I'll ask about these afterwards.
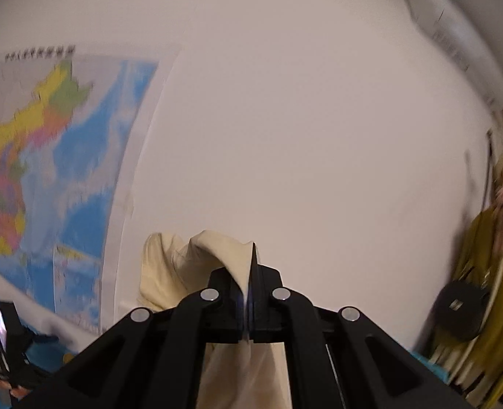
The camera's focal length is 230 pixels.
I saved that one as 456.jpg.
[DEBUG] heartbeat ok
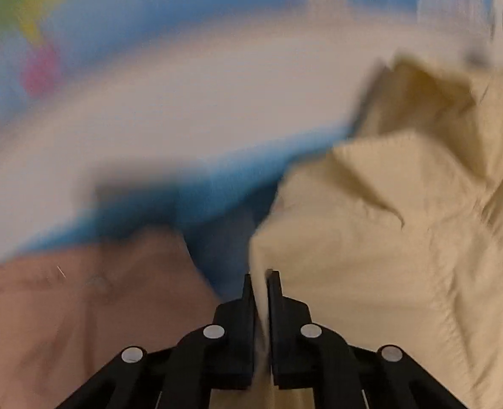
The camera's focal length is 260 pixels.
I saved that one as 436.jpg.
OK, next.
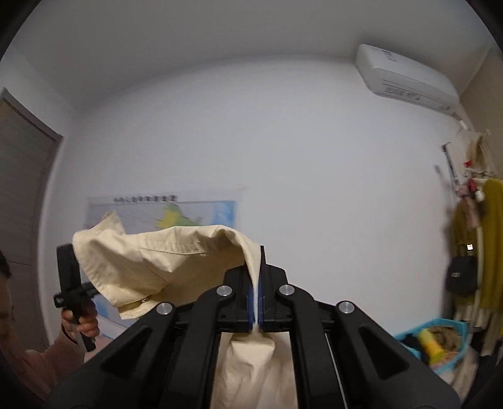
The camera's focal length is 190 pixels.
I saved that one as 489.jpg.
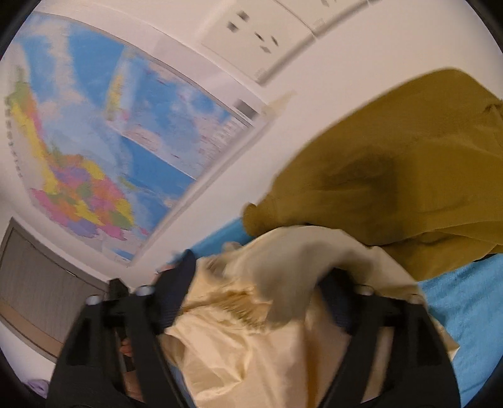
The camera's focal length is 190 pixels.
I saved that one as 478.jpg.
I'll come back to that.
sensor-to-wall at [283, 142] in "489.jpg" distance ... 79.7 centimeters
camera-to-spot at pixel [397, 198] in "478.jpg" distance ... 12.8 centimeters
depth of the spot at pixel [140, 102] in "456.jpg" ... 36.9 centimeters
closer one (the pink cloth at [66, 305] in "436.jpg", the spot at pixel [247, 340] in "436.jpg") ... the spot at pixel [247, 340] in "436.jpg"
